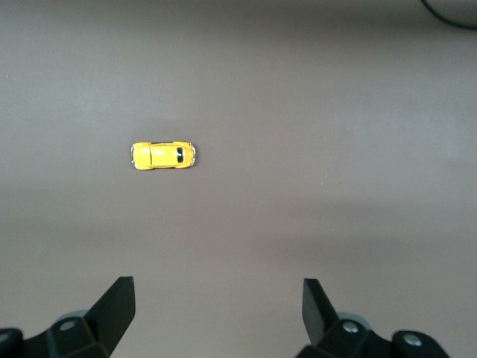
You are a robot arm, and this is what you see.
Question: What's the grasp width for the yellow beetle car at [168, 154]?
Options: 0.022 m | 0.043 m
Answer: 0.043 m

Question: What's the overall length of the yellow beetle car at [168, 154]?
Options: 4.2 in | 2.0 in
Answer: 4.2 in

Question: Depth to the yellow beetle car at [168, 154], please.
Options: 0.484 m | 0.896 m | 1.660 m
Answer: 0.484 m

